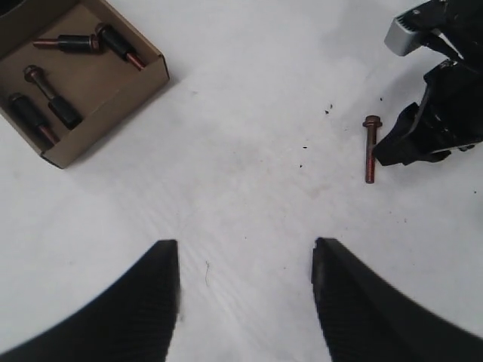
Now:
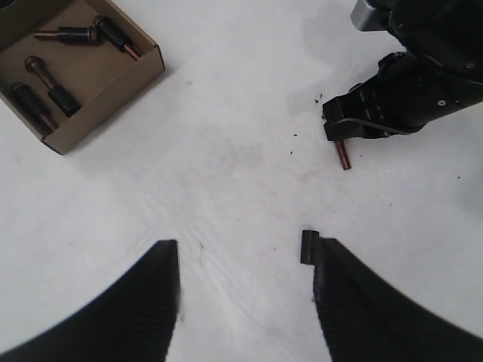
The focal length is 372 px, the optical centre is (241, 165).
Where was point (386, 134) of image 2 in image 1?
moved
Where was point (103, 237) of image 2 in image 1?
[104, 255]
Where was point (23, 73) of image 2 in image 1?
[22, 83]
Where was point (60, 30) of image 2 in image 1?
[61, 38]
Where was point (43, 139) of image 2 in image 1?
[42, 154]
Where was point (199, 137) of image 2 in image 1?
[205, 150]
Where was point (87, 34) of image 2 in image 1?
[88, 42]
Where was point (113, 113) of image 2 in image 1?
[116, 125]
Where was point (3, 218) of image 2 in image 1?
[1, 235]
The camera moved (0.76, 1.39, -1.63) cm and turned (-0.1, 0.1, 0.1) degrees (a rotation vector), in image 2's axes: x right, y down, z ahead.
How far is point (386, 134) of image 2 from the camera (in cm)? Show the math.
Match in image 1: it moved, so can't triangulate
Estimated depth ≈ 35.1 cm
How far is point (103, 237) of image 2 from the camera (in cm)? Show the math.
Match in image 1: (104, 255)
Lens distortion: small
Corrected for the turn = (104, 255) rotated by (0.1, -0.1, -0.1) degrees = (103, 255)
Parallax in y = 255 - 237 = 18 px
Pixels from centre = 255 - 165 = 90 px
Depth = (focal length * move down - pixels from centre * move ahead) / parallax = (372 * 1.39 - 90 * (-1.63)) / 18 = (517.08 - (-146.7)) / 18 = 663.78 / 18 = 36.9 cm
